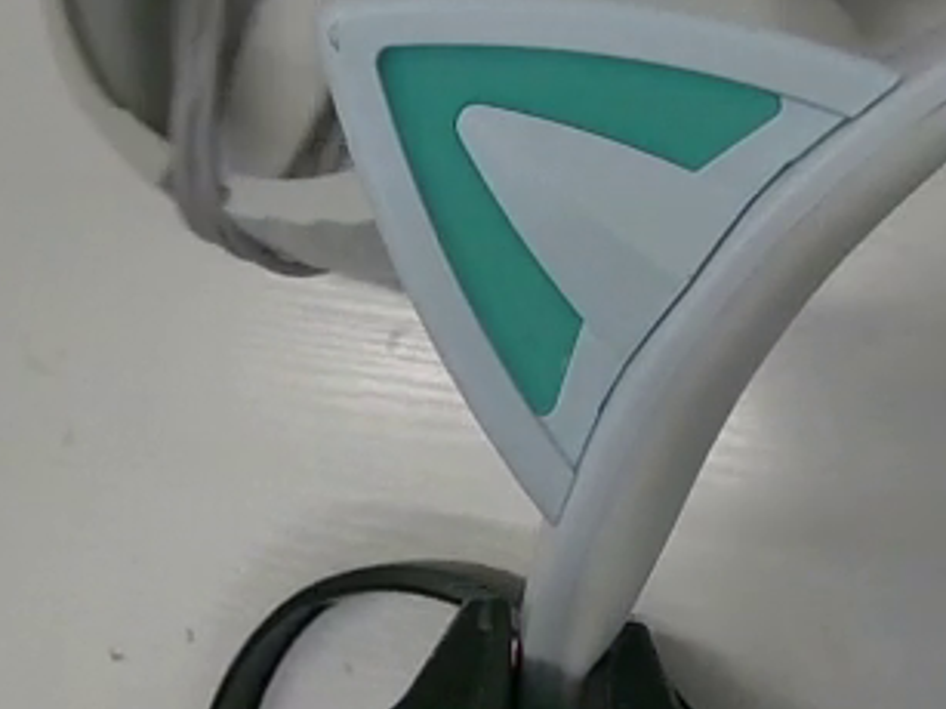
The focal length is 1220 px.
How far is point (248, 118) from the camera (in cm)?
28.5
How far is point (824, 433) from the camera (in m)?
0.328
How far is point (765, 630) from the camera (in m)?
0.333
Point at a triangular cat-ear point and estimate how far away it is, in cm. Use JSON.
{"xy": [559, 152], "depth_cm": 11.1}
